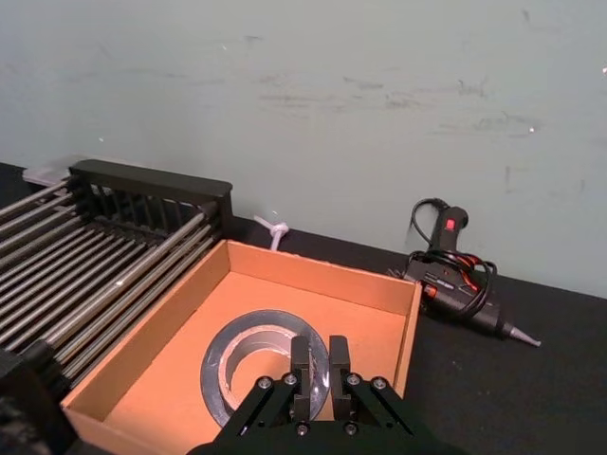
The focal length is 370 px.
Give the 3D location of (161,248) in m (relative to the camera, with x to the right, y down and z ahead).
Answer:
(-0.120, 0.013, 0.310)

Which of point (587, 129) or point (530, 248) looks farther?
point (530, 248)

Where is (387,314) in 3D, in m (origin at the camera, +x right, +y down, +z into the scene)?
(0.076, 0.076, 0.349)

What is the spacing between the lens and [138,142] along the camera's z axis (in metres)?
0.525

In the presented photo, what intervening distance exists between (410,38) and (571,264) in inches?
10.64

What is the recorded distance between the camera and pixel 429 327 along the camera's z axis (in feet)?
1.098

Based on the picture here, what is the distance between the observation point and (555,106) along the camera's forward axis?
12.20 inches

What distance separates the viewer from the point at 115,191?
43.2 centimetres

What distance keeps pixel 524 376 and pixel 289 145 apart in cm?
31.8

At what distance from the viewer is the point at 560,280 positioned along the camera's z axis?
380 millimetres

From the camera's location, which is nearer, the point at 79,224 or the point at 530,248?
the point at 530,248

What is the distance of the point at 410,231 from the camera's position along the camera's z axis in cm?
42.2

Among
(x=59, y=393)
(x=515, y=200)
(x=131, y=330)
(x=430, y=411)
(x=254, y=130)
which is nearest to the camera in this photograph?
(x=59, y=393)

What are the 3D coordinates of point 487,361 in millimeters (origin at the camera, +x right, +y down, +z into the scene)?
(148, 105, 302)

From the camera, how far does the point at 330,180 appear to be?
430 millimetres

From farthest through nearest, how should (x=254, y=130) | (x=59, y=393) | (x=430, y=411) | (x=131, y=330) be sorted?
(x=254, y=130)
(x=131, y=330)
(x=430, y=411)
(x=59, y=393)

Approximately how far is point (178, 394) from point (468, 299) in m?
0.249

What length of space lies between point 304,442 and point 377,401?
0.132 feet

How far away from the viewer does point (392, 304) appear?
34.6 centimetres

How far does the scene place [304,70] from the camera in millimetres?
379

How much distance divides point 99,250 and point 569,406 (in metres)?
0.470

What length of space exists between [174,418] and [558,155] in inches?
14.97

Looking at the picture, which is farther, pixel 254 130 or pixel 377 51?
pixel 254 130
